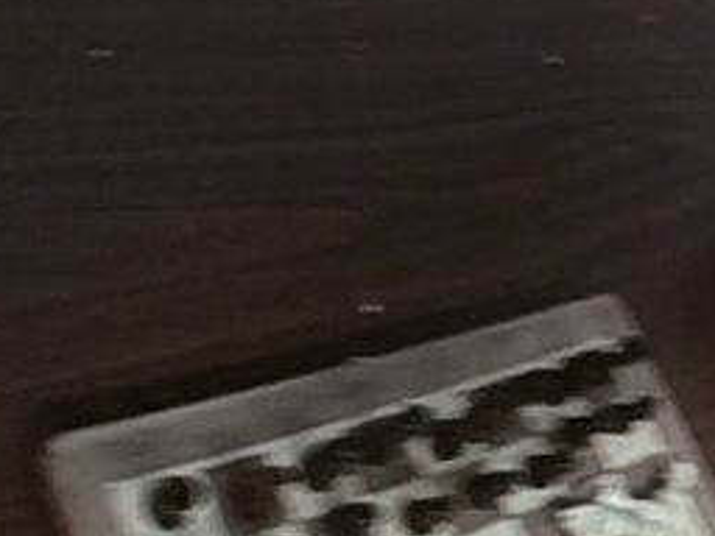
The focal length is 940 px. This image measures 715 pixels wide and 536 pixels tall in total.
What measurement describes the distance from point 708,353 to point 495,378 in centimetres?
16.5

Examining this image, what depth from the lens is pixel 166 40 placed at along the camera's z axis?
459 mm

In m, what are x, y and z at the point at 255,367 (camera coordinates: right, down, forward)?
(-0.044, 0.043, 0.407)

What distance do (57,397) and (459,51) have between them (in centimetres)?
30.7

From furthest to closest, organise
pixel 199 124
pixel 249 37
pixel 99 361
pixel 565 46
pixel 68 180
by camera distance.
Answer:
pixel 565 46 > pixel 249 37 > pixel 199 124 > pixel 68 180 > pixel 99 361

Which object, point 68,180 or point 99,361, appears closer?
point 99,361

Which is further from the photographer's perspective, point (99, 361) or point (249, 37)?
point (249, 37)

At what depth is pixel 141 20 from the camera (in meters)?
0.457

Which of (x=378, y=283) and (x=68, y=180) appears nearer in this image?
(x=68, y=180)

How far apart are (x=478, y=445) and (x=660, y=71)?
0.335 metres

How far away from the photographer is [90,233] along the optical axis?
40.1 centimetres

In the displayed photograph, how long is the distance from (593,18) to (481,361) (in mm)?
296

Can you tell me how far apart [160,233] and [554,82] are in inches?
10.70

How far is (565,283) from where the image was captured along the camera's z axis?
0.493 meters

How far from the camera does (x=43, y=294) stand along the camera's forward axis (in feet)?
1.252

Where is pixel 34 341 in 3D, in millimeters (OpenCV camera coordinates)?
(-132, 32, 372)

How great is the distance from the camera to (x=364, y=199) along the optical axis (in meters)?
0.466

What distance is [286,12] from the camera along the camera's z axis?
498mm

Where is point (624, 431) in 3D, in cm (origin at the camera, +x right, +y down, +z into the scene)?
(12.4, 7.9, 42.9)

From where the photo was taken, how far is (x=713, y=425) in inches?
19.31

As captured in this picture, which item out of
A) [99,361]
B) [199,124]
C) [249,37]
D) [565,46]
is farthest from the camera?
[565,46]

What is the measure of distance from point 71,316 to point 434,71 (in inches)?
9.89

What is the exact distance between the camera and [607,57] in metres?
0.592
